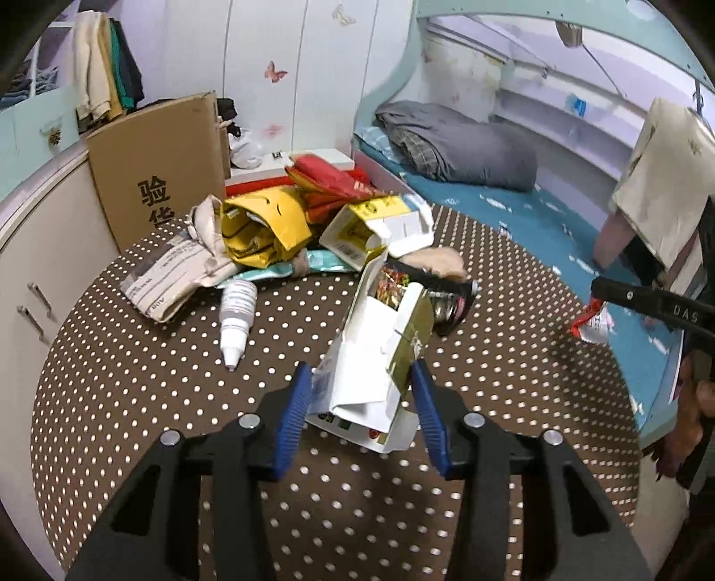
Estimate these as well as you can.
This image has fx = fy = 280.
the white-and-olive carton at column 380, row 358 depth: 108 millimeters
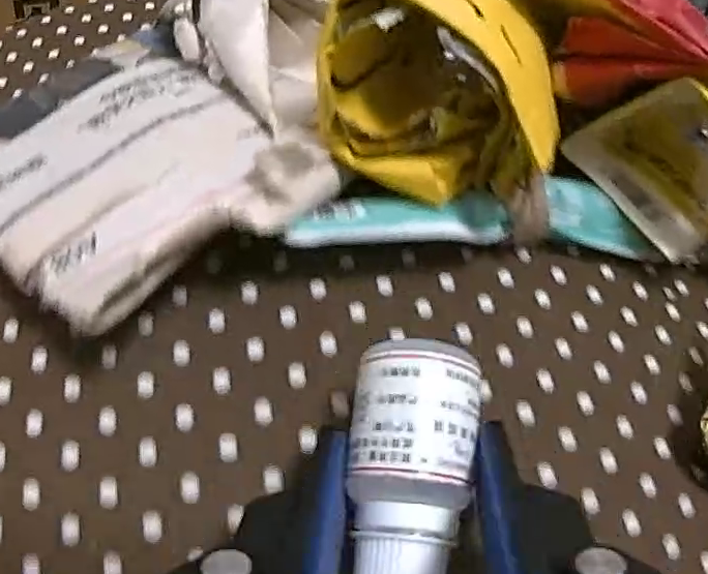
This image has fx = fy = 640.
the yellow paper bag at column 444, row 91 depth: 154 millimeters
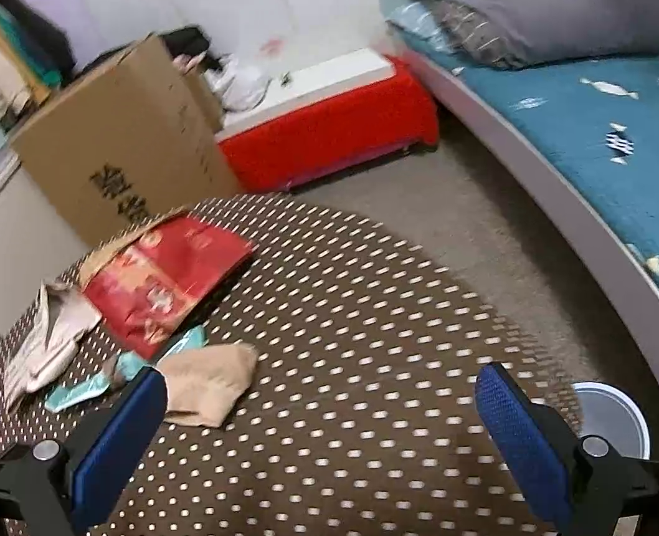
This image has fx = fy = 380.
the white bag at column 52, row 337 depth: 288 millimeters
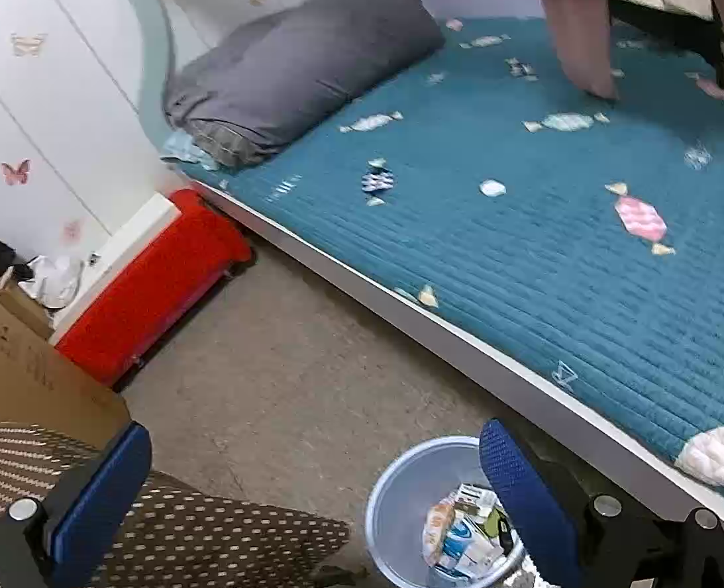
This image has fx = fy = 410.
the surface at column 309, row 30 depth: 1043 millimeters
